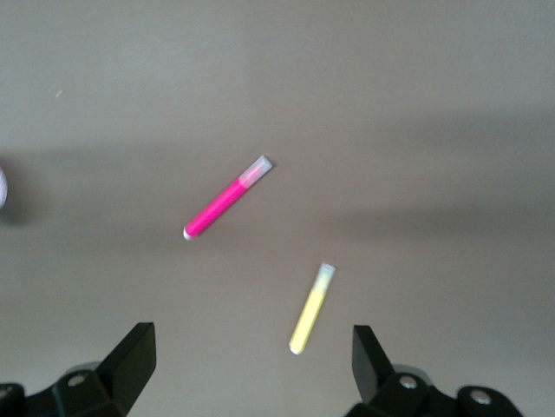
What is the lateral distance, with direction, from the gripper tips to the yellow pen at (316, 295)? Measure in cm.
Right 5.7 cm

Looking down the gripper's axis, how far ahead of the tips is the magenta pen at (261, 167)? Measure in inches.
~7.9 in

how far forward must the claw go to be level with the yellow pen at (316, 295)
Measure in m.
~0.229 m

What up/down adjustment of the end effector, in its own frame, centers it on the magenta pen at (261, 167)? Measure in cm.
Up 8.2 cm

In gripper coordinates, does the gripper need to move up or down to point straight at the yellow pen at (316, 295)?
Down

